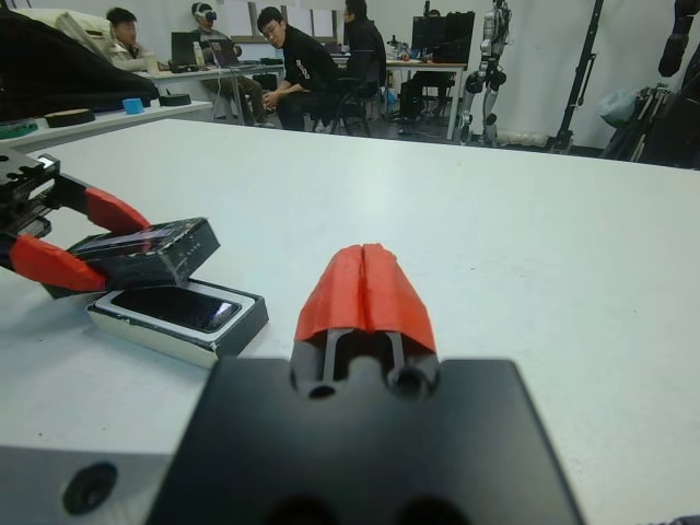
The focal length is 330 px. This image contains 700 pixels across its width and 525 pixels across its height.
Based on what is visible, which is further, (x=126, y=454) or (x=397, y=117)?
(x=397, y=117)

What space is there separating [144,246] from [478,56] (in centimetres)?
304.0

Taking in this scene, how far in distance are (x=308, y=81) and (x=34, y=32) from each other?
1620mm

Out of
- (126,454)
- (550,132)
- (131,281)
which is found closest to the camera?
(126,454)

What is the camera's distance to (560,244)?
0.310 meters

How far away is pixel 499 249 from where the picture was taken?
303 mm

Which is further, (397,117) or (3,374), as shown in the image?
(397,117)

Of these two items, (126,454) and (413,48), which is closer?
(126,454)

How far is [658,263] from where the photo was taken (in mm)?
282

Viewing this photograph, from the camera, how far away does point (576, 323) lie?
0.719ft

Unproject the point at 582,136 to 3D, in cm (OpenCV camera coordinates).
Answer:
(174.1, -115.6, 254.5)

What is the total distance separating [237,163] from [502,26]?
2.385 m

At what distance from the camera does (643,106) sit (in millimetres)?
1952

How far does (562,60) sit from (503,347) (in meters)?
3.107

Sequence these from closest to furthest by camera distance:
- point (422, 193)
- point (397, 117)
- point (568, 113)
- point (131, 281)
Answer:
1. point (131, 281)
2. point (422, 193)
3. point (568, 113)
4. point (397, 117)

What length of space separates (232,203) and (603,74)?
9.997ft

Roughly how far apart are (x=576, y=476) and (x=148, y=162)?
68.4cm

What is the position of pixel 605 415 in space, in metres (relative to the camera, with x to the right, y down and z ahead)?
(0.124, 0.067, 0.164)

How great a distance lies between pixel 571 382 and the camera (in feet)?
0.591

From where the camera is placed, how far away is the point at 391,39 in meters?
3.038

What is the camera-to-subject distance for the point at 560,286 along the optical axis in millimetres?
254

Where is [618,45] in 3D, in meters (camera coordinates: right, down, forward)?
(1.789, -1.651, 2.196)

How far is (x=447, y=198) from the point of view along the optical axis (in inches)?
16.08
